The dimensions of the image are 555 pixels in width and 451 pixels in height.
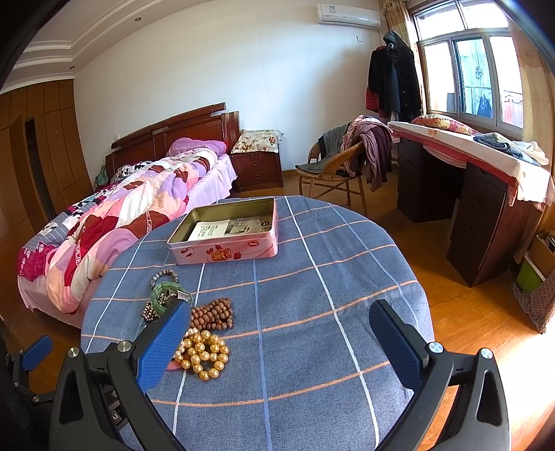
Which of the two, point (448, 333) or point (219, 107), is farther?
point (219, 107)

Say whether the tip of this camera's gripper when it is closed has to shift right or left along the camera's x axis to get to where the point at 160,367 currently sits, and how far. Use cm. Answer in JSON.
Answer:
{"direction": "left", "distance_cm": 5.0}

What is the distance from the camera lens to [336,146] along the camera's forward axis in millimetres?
1449

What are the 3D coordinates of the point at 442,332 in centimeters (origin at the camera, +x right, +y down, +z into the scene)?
(74.7, 42.9, 69.7)

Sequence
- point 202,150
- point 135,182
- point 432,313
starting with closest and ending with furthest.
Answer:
1. point 432,313
2. point 135,182
3. point 202,150

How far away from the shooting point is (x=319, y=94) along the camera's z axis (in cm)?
207.9

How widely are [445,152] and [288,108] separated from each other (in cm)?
186.5

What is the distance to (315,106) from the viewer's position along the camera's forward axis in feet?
7.058

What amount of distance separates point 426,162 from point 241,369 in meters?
1.607

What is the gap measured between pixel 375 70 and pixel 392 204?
56.35 inches

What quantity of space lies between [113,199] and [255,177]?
156.2 cm

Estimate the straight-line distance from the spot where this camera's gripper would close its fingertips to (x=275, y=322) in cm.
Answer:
13.0

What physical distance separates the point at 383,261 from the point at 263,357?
21.5 cm

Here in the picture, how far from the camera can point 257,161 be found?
214.6 centimetres

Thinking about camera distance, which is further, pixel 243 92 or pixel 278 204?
pixel 243 92

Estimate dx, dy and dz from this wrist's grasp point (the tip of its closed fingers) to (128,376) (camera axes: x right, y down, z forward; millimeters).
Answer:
(-50, 8, -84)

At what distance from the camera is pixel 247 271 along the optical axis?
333 millimetres

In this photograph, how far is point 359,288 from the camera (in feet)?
0.851

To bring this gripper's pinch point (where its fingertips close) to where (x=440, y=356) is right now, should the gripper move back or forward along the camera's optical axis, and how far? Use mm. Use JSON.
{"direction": "back", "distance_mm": 77}

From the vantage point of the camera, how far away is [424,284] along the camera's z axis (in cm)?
94.8

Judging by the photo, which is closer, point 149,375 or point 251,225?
point 149,375

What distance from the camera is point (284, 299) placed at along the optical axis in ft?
0.890

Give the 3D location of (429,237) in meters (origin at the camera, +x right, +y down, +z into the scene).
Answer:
(1.088, -0.013, 1.274)

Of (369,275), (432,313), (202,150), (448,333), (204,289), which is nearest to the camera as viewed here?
(369,275)

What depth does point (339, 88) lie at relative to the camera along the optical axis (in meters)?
2.025

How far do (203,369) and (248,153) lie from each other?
2186mm

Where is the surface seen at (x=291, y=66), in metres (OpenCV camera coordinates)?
(0.141, -2.030, 1.895)
